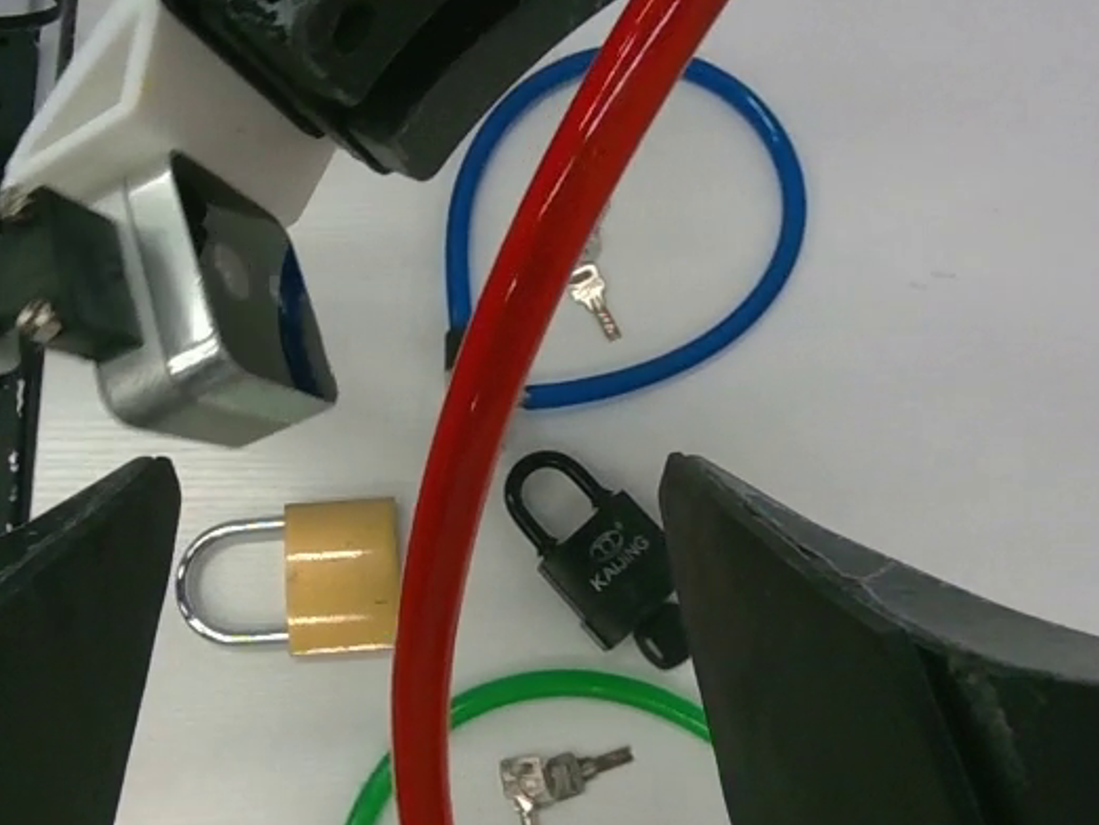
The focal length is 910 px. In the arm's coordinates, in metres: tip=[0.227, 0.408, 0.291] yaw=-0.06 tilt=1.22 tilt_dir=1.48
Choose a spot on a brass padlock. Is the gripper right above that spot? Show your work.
Brass padlock: at (344, 562)
Where the gripper would land: (419, 473)
Gap right in the image ≈ -0.019 m
Gap up in the image ≈ 0.017 m, after correcting for the viewing angle (in raw pixels, the point is below the landing spot)
Image right, in the arm's axes = (cos(yaw), sin(yaw)) = (cos(-0.06), sin(-0.06)) = (0.998, -0.060)
Image up, in the arm's axes = (-sin(yaw), cos(yaw)) = (0.060, 0.998)
Move = gap right × image right + gap up × image up = -0.019 × (0.998, -0.060) + 0.017 × (0.060, 0.998) = (-0.018, 0.018) m
New position = tip + move = (0.227, 0.408) + (-0.018, 0.018) = (0.209, 0.426) m
Distance to move = √((-0.018)² + 0.018²) = 0.025 m
Lined up (within 0.02 m)? 0.025 ≥ 0.02, so no
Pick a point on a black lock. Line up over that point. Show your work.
Black lock: at (603, 567)
Where the gripper would land: (419, 473)
Gap right in the image ≈ 0.093 m
Gap up in the image ≈ 0.015 m, after correcting for the viewing angle (in raw pixels, the point is below the landing spot)
Image right, in the arm's axes = (cos(yaw), sin(yaw)) = (cos(-0.06), sin(-0.06)) = (0.998, -0.060)
Image up, in the arm's axes = (-sin(yaw), cos(yaw)) = (0.060, 0.998)
Move = gap right × image right + gap up × image up = 0.093 × (0.998, -0.060) + 0.015 × (0.060, 0.998) = (0.094, 0.009) m
New position = tip + move = (0.227, 0.408) + (0.094, 0.009) = (0.321, 0.417) m
Distance to move = √(0.094² + 0.009²) = 0.094 m
Lined up before moving (within 0.02 m)? 0.094 ≥ 0.02, so no
